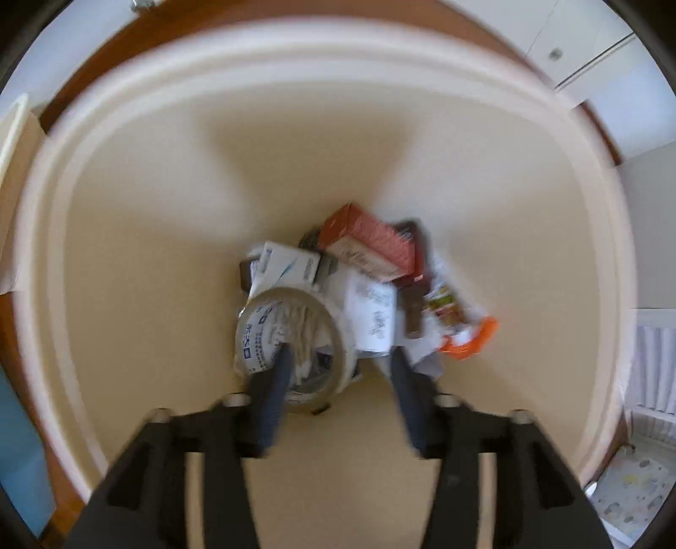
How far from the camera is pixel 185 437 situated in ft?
0.216

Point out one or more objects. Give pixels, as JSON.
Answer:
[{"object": "white carton", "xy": [287, 262]}, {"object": "orange-red box", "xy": [372, 245]}, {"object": "printed paper", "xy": [372, 313]}, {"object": "orange wrapper", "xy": [465, 334]}, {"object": "cream trash bin", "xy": [127, 254]}]
